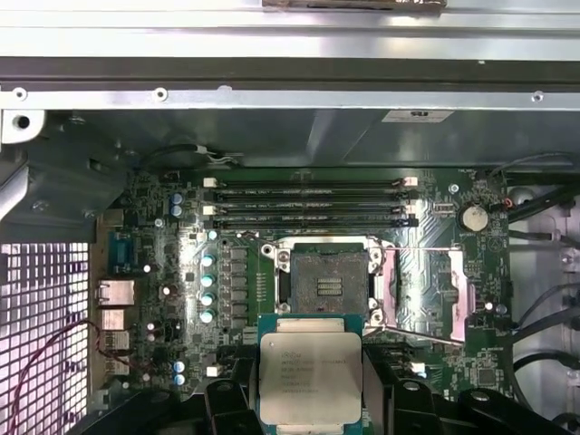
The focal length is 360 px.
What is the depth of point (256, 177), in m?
0.28
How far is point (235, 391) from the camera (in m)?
0.11
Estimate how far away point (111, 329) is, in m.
0.24
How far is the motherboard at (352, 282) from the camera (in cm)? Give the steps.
True span ≈ 30.1 cm
Opposite edges: (102, 282), (509, 283)
Span in the image = √((509 - 102)² + (283 - 282)²) = 407 px
Distance = focal length · true span / span in the image = 360 · 30.1 / 407 = 26.6 cm
